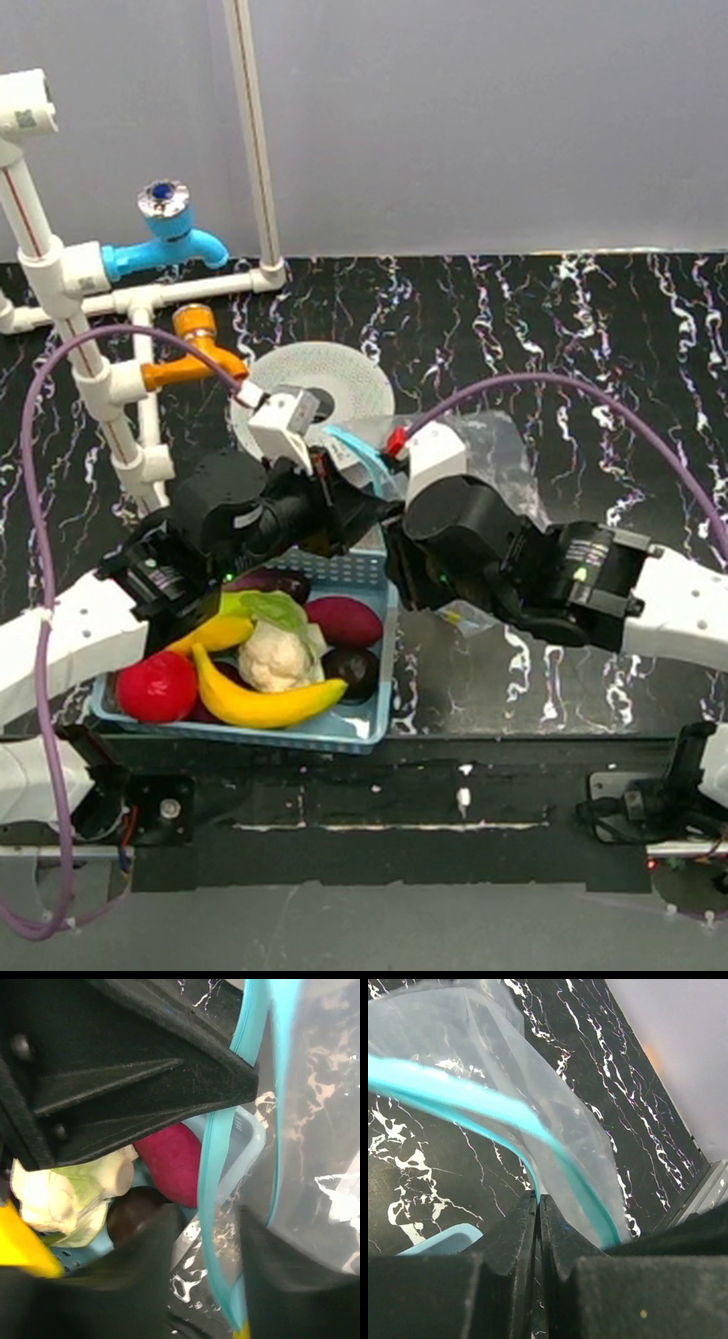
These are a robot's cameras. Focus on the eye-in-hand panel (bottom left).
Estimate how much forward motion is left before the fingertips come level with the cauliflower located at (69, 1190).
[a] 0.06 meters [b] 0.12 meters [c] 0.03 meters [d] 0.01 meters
[a] 0.06 meters
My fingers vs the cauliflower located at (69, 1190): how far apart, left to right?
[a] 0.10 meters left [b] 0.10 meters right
[a] 0.10 meters left
